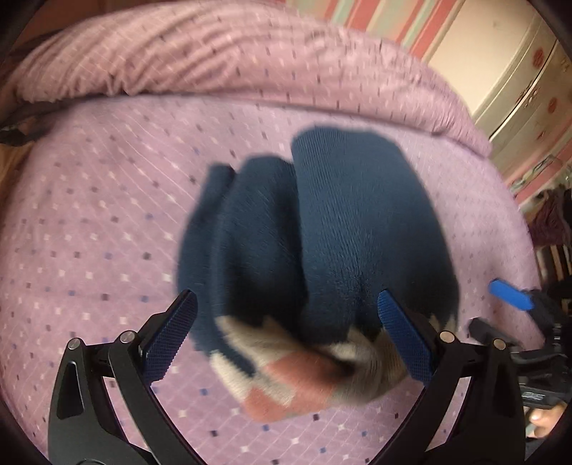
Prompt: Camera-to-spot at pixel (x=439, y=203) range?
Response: 389 millimeters.

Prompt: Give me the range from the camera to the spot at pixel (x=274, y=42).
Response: 311 millimeters.

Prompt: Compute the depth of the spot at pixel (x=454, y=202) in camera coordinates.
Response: 417 millimeters.

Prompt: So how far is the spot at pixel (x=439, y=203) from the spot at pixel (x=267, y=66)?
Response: 441 millimeters.

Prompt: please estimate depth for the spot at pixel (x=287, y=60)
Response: 325 millimeters.

